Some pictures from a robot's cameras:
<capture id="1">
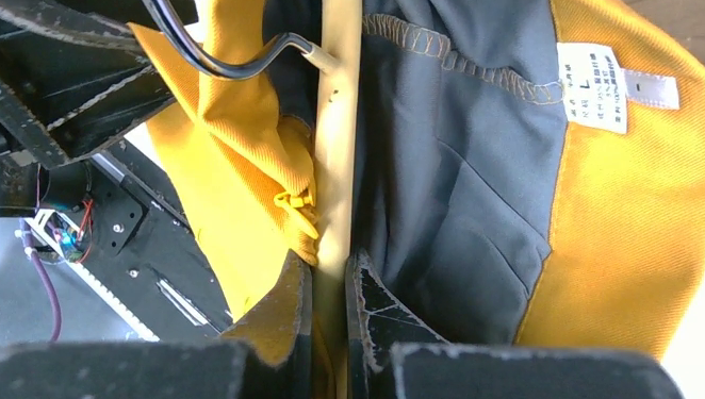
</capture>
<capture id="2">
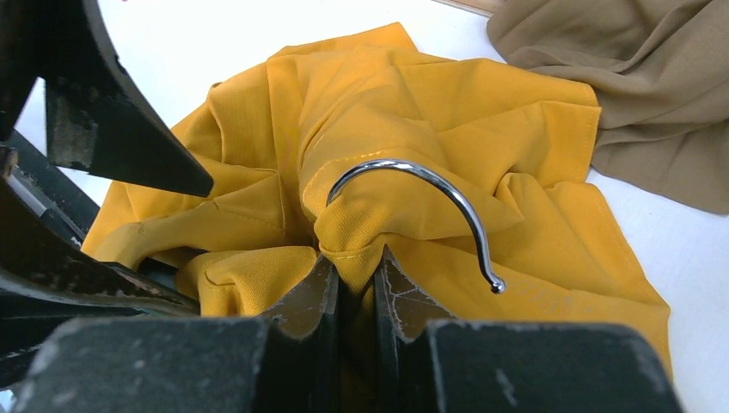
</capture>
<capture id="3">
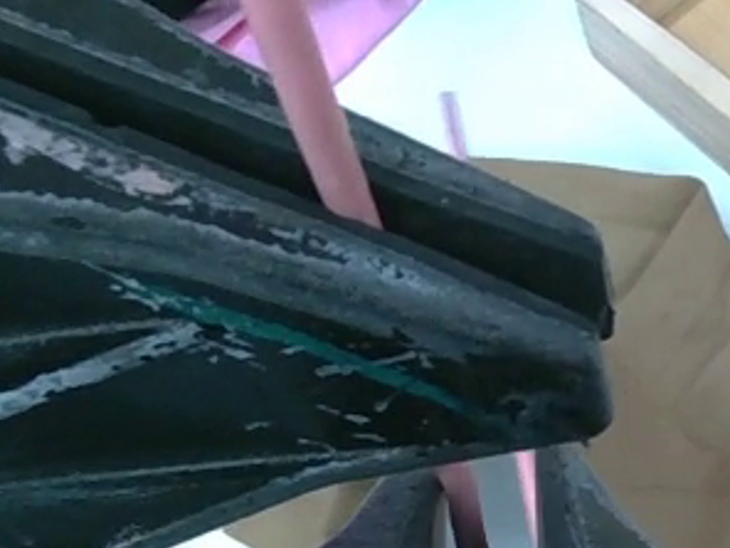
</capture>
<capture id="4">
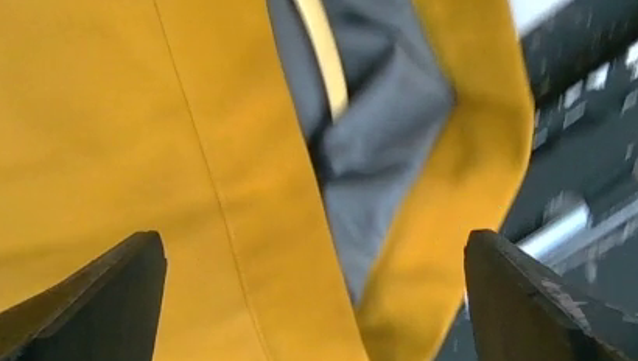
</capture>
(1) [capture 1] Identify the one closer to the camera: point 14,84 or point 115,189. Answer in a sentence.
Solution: Of point 14,84 and point 115,189, the camera is closer to point 14,84.
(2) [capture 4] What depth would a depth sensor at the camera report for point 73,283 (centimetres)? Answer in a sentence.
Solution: The picture puts point 73,283 at a depth of 10.9 cm.
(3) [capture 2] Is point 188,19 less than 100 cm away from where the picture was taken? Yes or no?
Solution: Yes
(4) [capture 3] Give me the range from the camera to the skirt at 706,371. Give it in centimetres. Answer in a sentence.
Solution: Relative to the camera, the skirt at 706,371 sits at a depth of 44.3 cm.
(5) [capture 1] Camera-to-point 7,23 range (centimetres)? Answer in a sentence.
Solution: Looking through the camera, point 7,23 is about 14.5 cm away.
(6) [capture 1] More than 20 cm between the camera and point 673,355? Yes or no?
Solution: Yes
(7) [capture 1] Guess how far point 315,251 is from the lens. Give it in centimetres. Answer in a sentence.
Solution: Point 315,251 appears at a camera distance of 12.4 cm.
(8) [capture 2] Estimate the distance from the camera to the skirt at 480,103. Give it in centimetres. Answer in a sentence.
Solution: The picture puts the skirt at 480,103 at a depth of 28.5 cm.
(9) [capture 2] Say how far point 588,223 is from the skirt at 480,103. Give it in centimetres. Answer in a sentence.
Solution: The distance separating point 588,223 and the skirt at 480,103 is roughly 11.6 cm.
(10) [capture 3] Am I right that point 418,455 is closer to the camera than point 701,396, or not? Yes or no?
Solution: Yes
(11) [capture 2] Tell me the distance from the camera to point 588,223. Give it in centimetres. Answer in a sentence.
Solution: Looking through the camera, point 588,223 is about 25.8 cm away.
